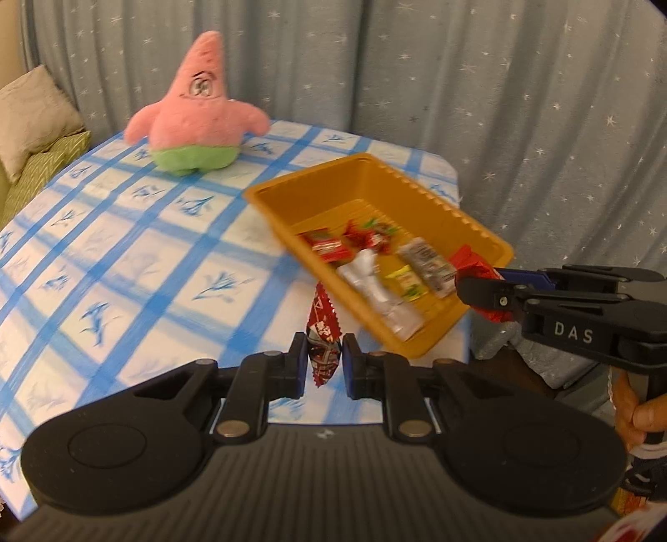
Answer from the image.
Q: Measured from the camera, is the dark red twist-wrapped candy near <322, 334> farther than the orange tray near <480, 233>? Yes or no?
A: No
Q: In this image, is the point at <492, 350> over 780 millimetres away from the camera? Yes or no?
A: Yes
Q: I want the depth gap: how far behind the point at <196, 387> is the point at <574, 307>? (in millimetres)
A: 32 millimetres farther.
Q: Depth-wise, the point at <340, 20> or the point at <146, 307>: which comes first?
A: The point at <146, 307>, it seems.
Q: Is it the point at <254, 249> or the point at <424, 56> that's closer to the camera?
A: The point at <254, 249> is the nearer one.
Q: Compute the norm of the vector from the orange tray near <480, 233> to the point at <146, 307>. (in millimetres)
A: Roughly 406 millimetres in a straight line.
